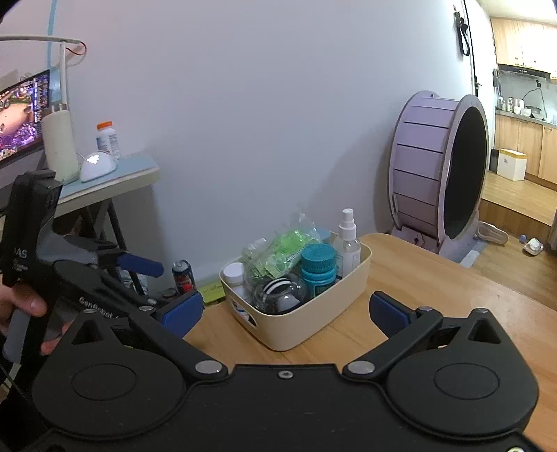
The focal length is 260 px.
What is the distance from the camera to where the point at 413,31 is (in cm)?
105.0

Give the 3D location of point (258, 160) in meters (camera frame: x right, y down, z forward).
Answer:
(-0.095, -0.251, 0.888)

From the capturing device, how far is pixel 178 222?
2.667ft

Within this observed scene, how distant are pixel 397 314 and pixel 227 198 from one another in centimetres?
82.9

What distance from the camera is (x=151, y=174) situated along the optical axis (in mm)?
306

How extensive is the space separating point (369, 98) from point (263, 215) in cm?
73.9

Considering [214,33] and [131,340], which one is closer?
[131,340]

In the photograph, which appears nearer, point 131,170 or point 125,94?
point 131,170

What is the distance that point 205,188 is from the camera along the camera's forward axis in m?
0.822

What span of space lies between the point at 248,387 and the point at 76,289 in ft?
0.530

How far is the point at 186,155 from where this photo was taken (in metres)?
0.747

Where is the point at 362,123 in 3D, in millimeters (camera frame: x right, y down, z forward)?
(354, -495, 1085)

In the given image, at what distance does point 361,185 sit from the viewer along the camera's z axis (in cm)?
122.1

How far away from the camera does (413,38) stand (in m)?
1.069

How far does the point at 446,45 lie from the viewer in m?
1.263

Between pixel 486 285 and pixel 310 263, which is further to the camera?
pixel 486 285

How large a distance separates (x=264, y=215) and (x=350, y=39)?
865 mm
